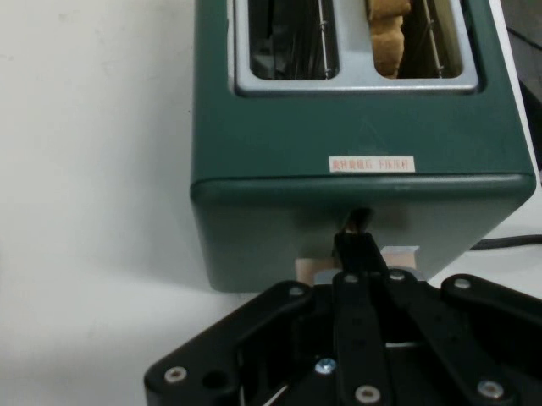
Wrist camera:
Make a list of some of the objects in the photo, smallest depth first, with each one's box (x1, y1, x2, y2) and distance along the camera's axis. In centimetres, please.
green toaster: [191, 0, 536, 292]; 18.4 cm
bread slice: [372, 17, 405, 79]; 20.4 cm
black power cord: [470, 234, 542, 250]; 34.0 cm

